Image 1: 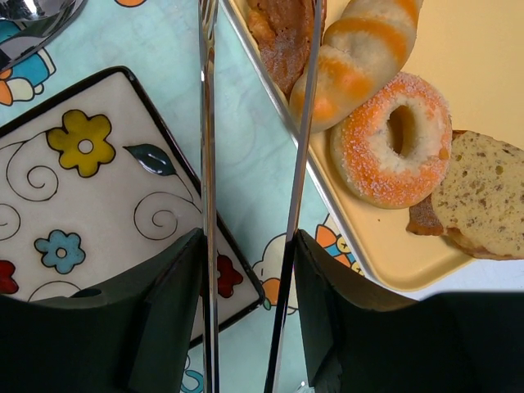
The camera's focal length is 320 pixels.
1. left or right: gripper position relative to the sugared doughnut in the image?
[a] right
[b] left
[b] left
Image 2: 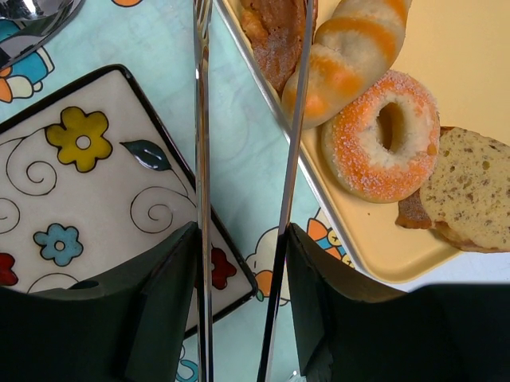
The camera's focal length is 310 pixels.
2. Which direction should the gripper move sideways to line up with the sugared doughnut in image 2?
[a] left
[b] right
[b] right
